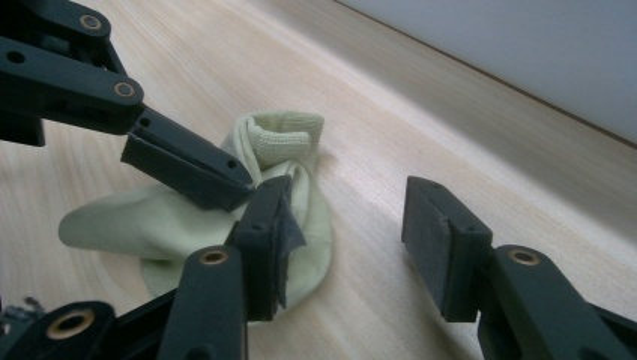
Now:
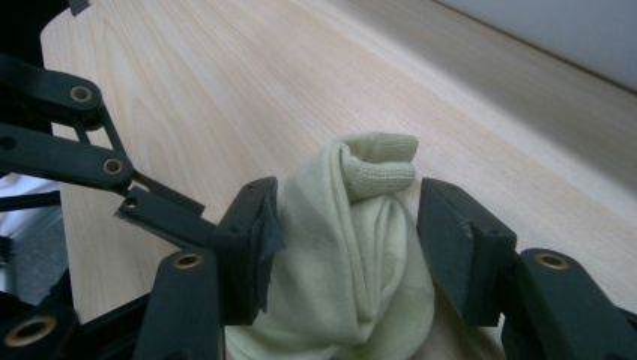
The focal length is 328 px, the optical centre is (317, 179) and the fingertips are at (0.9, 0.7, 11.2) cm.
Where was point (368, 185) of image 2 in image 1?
[270, 149]
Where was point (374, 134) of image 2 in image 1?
[283, 111]
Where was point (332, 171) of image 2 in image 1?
[242, 141]
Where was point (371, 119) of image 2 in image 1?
[290, 105]
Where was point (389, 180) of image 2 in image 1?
[287, 145]
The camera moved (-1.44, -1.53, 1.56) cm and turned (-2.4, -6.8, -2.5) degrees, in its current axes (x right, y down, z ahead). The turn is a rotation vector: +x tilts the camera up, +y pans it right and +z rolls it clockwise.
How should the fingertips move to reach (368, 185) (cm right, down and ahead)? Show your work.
Match in image 1: (270, 149)
Lens distortion: small
Without the rotation = (270, 149) rotated by (2.4, 6.8, 2.5) degrees = (311, 134)
Parallax in x = 311 − 368 = -57 px
Pixels from centre = 311 − 317 = -6 px
Depth = (focal length × move right − pixels from centre × move ahead) / parallax = (328 × (-1.44) − (-6) × 1.56) / (-57) = (-472.32 − (-9.36)) / (-57) = -462.96 / (-57) = 8.1 cm
Right of the camera = (x − centre x) × depth / focal length = (368 − 317) × 8.1 / 328 = 1.3 cm
Down from the camera = (y − centre y) × depth / focal length = (185 − 179) × 8.1 / 328 = 0.1 cm
From the fingertips = (right, down, depth) − fingertips = (1.3, 0.1, 8.1) − (0.9, 0.7, 11.2) = (0.4, -0.6, -3.1) cm
Between the fingers? maybe
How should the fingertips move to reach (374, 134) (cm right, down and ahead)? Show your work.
Match in image 1: (283, 111)
Lens distortion: small
Without the rotation = (283, 111) rotated by (2.4, 6.8, 2.5) degrees = (325, 96)
Parallax in x = 325 − 374 = -49 px
Pixels from centre = 325 − 317 = 8 px
Depth = (focal length × move right − pixels from centre × move ahead) / parallax = (328 × (-1.44) − 8 × 1.56) / (-49) = (-472.32 − 12.48) / (-49) = -484.8 / (-49) = 9.9 cm
Right of the camera = (x − centre x) × depth / focal length = (374 − 317) × 9.9 / 328 = 1.7 cm
Down from the camera = (y − centre y) × depth / focal length = (134 − 179) × 9.9 / 328 = -1.4 cm
From the fingertips = (right, down, depth) − fingertips = (1.7, -1.4, 9.9) − (0.9, 0.7, 11.2) = (0.8, -2.1, -1.3) cm
Between the fingers? no
